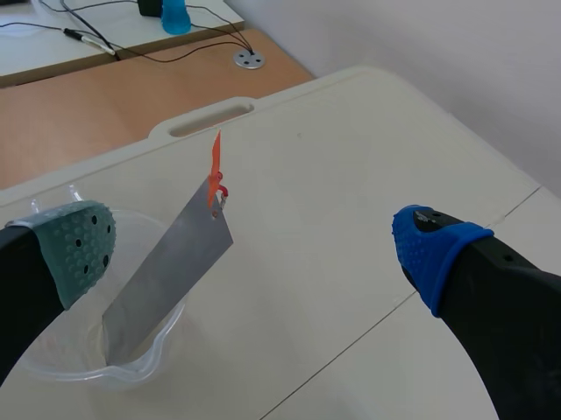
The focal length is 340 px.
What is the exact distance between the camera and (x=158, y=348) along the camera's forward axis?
16.3 cm

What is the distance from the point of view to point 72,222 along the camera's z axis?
0.090 m

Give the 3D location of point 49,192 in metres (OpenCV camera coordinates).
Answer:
(-0.205, -0.014, 0.294)

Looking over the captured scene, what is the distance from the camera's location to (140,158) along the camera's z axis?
1.074 ft

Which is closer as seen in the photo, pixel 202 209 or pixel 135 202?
pixel 202 209

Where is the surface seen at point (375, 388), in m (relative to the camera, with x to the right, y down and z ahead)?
(0.064, 0.129, 0.243)

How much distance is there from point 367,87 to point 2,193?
406 mm

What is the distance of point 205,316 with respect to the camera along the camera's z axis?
0.258m

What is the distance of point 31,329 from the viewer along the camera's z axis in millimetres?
81

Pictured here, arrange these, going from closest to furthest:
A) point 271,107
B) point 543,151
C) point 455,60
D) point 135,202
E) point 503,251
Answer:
point 503,251 → point 135,202 → point 271,107 → point 543,151 → point 455,60

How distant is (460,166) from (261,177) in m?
0.225

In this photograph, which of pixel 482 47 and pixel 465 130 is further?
pixel 482 47

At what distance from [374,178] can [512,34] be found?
31.4cm

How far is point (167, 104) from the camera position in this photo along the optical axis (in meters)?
0.689

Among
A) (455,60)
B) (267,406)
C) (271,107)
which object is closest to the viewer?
(267,406)

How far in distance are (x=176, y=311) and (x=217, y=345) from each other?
0.088 meters

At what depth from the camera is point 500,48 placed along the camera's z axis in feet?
1.570

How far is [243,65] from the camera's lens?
79.3 cm

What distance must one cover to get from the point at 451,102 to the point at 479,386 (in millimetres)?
465

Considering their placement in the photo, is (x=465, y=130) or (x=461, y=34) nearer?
(x=465, y=130)

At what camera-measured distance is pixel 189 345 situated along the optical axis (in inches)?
9.65

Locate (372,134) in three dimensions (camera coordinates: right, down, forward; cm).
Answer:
(10.0, -8.5, 39.6)

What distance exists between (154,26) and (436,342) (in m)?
0.889
